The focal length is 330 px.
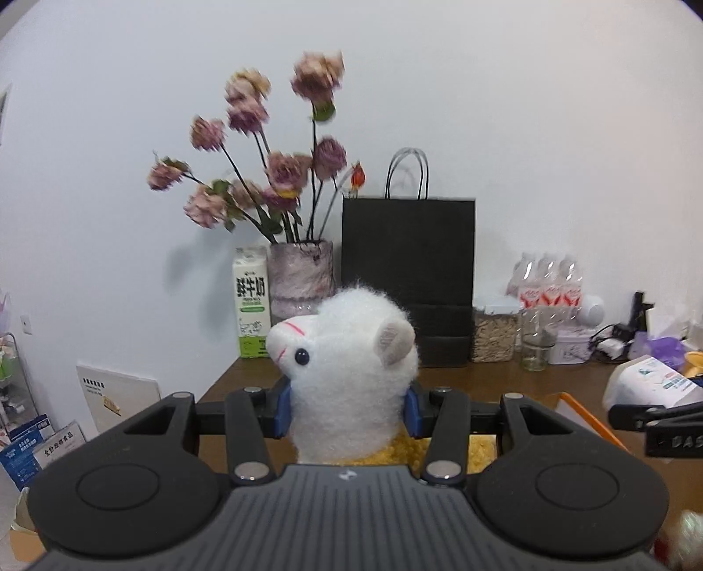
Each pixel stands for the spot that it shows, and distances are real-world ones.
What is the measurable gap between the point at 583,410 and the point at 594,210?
1.917 ft

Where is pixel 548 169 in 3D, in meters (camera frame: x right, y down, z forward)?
(0.469, -0.293, 0.630)

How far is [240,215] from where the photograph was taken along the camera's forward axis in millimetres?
574

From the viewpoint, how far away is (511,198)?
2.153 ft

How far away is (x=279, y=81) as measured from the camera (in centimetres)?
64.3

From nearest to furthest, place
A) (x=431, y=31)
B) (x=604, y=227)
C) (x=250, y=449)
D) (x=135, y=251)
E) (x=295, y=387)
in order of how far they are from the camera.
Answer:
(x=250, y=449) < (x=295, y=387) < (x=431, y=31) < (x=604, y=227) < (x=135, y=251)

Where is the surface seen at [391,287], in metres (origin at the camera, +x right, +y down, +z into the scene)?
(0.080, -0.013, 0.614)

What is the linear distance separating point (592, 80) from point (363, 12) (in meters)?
0.63

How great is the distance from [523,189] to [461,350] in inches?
15.55

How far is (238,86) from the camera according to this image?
443mm

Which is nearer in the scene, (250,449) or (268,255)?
(250,449)

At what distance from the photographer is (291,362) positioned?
12.1cm

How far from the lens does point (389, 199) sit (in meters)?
0.59

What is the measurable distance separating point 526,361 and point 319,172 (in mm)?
542

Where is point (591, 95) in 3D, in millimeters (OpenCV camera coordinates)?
(636, -521, 564)

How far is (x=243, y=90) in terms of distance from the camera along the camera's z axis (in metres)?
0.45

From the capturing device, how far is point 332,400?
0.12 metres

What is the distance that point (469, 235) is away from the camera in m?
0.57

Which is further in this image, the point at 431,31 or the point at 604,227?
the point at 604,227

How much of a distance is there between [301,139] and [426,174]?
11.34 inches

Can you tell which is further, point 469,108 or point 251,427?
point 469,108

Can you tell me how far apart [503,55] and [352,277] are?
66.4cm

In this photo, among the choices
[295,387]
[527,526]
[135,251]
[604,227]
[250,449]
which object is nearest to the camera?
[527,526]
